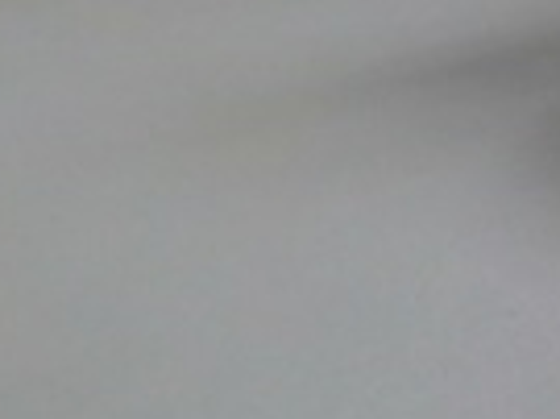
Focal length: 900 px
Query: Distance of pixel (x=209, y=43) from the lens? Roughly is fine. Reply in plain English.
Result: Pixel (x=209, y=43) is at a depth of 0.35 meters.
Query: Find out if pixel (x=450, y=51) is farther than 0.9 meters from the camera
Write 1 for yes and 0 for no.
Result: 0
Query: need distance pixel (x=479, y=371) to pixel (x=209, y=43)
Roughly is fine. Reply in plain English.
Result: The Euclidean distance from pixel (x=479, y=371) to pixel (x=209, y=43) measures 0.18 meters.
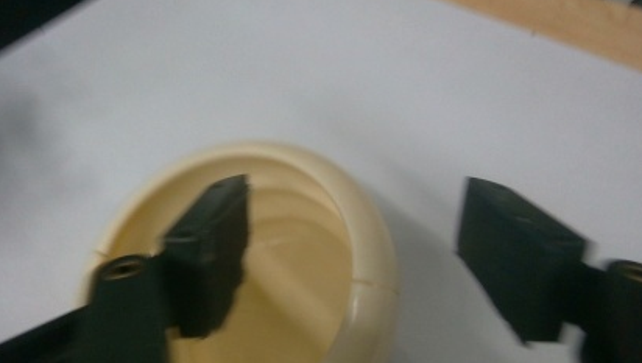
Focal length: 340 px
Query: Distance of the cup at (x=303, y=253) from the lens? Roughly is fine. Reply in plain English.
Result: The cup at (x=303, y=253) is at a depth of 0.19 meters.
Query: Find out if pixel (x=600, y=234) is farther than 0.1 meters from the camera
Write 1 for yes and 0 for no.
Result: 1
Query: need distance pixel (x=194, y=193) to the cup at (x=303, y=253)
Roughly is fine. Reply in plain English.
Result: The Euclidean distance from pixel (x=194, y=193) to the cup at (x=303, y=253) measures 0.09 meters.
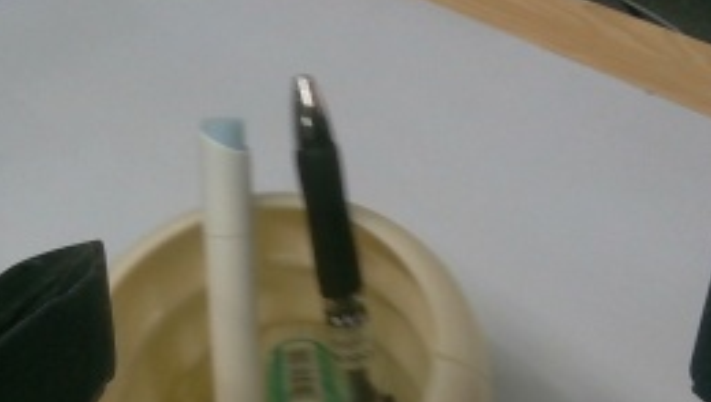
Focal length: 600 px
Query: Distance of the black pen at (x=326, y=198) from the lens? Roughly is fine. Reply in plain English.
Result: The black pen at (x=326, y=198) is at a depth of 0.14 meters.
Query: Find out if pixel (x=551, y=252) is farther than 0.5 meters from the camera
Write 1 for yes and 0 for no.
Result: 0
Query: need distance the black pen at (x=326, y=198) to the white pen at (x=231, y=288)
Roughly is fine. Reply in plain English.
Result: The Euclidean distance from the black pen at (x=326, y=198) to the white pen at (x=231, y=288) measures 0.03 meters.
